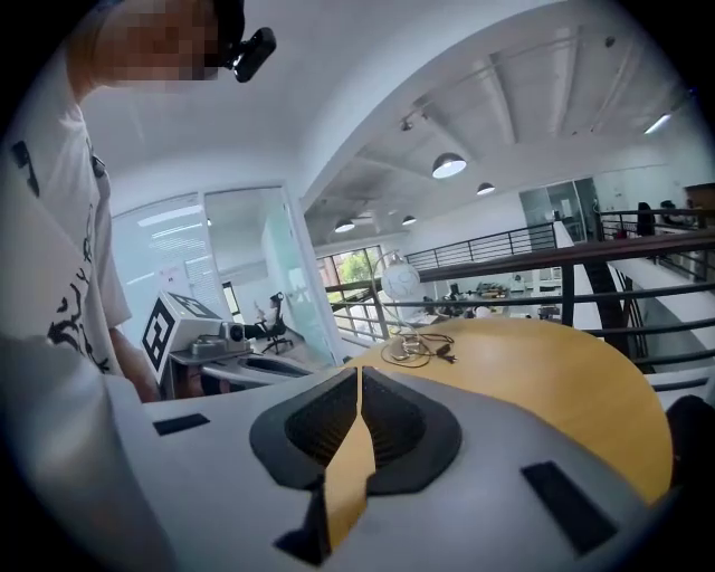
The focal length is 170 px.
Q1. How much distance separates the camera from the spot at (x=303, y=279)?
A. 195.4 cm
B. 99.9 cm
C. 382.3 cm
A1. A.

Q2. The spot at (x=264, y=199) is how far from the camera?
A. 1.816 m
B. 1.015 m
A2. A.

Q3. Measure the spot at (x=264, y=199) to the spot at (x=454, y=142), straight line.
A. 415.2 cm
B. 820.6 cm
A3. A.

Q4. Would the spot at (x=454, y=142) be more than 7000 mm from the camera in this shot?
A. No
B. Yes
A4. A.

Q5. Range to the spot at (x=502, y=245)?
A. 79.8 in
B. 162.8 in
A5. B.

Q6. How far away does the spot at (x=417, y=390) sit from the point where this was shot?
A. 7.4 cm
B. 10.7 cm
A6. A.

